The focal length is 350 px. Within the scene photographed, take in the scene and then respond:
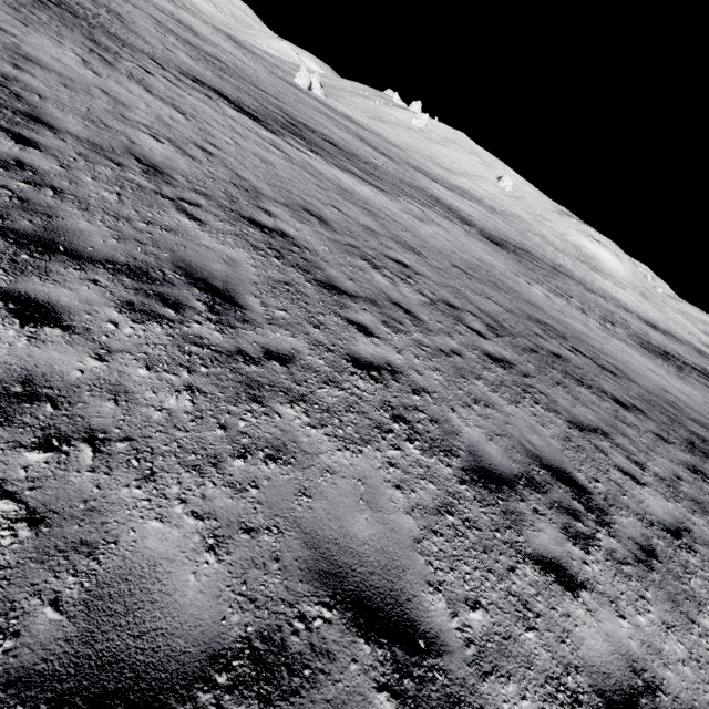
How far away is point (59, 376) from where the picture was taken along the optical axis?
2811 millimetres

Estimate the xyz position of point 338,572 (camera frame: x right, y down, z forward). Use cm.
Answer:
(-12, 166, 271)

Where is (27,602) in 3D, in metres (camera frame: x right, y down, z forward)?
(-1.67, 1.27, 1.81)

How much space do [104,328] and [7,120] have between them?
503 centimetres

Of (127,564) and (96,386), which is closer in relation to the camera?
(127,564)

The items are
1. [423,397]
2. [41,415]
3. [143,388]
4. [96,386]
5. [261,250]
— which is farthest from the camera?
[261,250]

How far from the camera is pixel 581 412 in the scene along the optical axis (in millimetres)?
8000

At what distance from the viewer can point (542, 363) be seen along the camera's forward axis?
30.9 feet

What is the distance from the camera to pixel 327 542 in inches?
112

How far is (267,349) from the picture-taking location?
14.3ft

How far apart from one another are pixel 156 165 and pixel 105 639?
7.89 metres

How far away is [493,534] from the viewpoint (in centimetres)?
381

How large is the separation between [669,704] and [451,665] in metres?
2.45

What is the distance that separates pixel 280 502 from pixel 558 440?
550 centimetres

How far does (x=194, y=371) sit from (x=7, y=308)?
1.57 metres

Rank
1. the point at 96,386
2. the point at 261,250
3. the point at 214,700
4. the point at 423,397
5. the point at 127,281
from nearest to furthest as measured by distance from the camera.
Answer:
the point at 214,700
the point at 96,386
the point at 127,281
the point at 423,397
the point at 261,250

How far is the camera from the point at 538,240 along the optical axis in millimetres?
53750

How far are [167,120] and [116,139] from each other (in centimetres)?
364

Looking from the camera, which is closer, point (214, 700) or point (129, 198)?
point (214, 700)

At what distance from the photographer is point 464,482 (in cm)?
423

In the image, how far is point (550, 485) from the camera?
5078 millimetres

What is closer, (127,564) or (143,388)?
(127,564)

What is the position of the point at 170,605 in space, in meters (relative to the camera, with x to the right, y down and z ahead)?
(-1.08, 1.47, 2.08)
